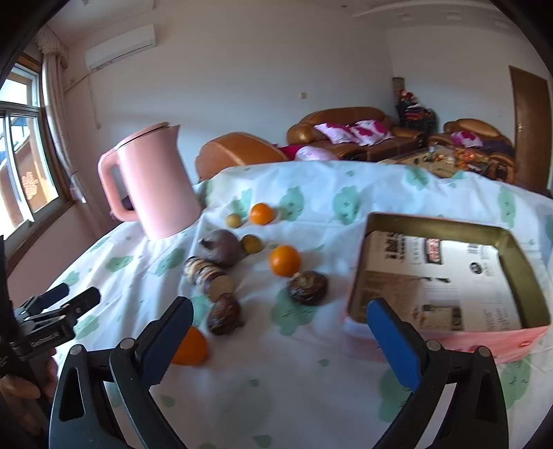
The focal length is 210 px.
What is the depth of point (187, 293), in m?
0.240
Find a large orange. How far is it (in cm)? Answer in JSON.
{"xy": [285, 261], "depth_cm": 22.3}
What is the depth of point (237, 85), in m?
1.990
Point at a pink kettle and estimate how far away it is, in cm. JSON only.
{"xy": [166, 204], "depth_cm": 35.8}
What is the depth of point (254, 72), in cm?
200.9
